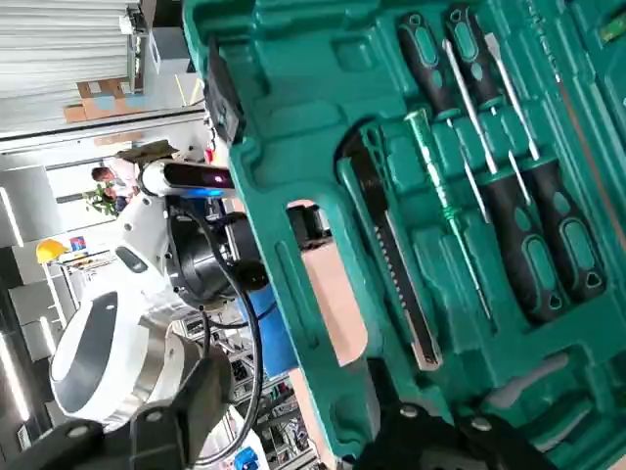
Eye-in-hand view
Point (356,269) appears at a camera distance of 18.9 centimeters.
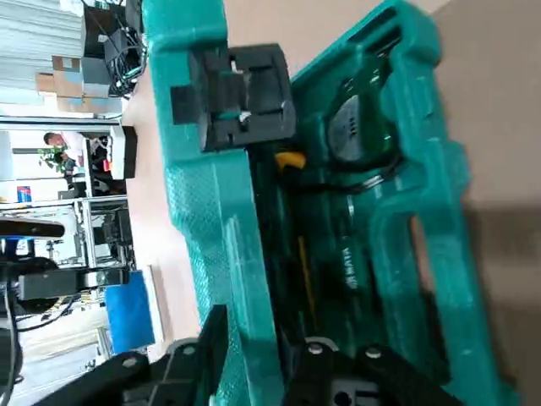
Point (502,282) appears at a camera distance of 18.9 centimeters.
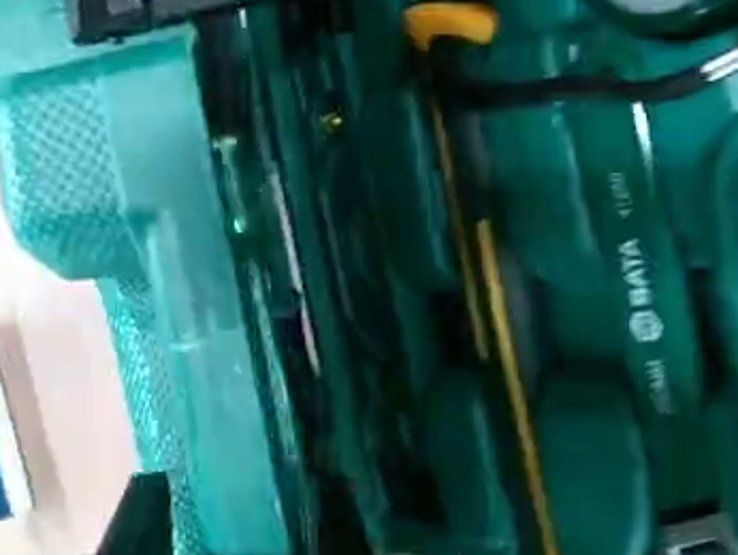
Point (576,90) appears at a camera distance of 25.2 centimeters.
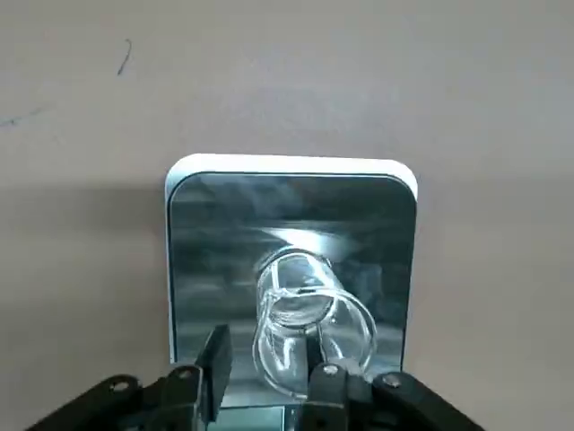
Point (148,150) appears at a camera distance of 20.5 centimeters.
